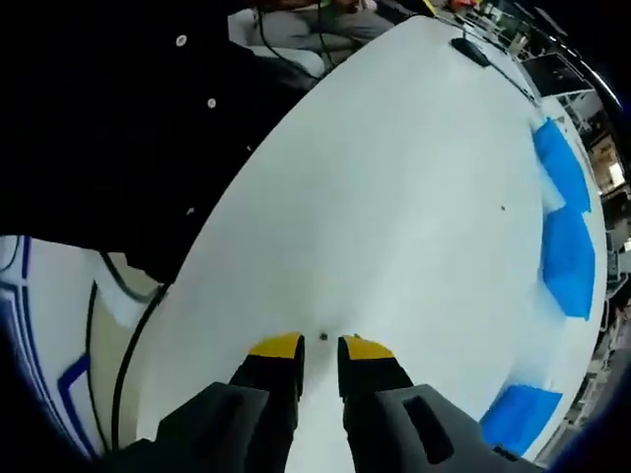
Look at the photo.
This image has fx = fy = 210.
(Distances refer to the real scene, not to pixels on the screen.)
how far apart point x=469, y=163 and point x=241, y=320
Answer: ~24.5 centimetres
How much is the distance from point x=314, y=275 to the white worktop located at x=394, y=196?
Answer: ~8.3 centimetres
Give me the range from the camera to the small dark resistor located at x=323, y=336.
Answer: ~12.9 centimetres
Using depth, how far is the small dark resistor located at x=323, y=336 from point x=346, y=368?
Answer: ~5.2 centimetres
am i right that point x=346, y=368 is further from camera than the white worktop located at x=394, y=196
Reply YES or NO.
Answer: NO
